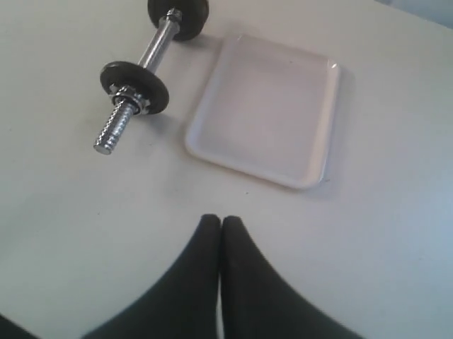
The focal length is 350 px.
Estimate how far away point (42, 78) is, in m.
0.558
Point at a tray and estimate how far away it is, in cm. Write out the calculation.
Position in the image: (269, 106)
Edge pixels: (205, 92), (331, 129)
Size in the image = √((331 − 205)² + (129 − 92)²) = 131 px
Physical size ≈ 20.3 cm
Depth = focal length × physical size ÷ size in the image = 350 × 20.3 ÷ 131 = 54.2 cm
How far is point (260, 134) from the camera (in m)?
0.519
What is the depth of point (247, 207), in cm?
46.0
